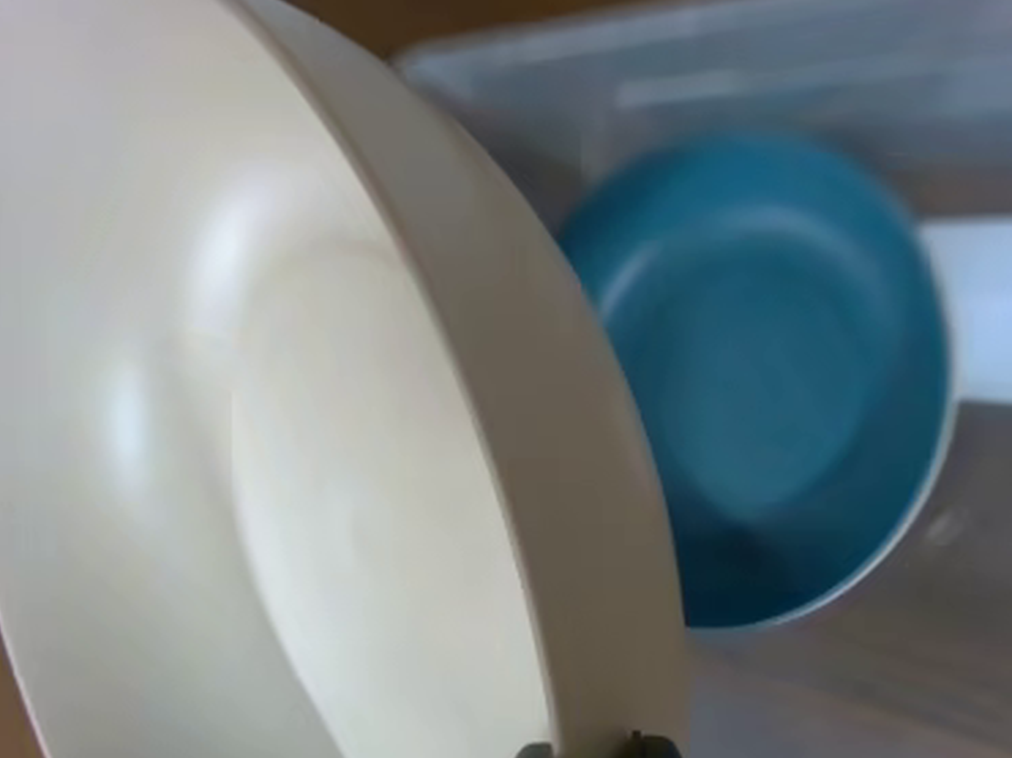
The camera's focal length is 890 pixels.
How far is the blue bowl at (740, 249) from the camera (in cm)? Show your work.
True size ≈ 19.1 cm
Opposite edges: (705, 136), (855, 581)
Size in the image = √((855 - 705)² + (581 - 136)²) = 470 px
Depth = focal length · true size / size in the image = 890 · 19.1 / 470 = 36.2 cm
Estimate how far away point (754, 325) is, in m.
0.397
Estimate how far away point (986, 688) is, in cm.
35.7
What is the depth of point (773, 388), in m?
0.393
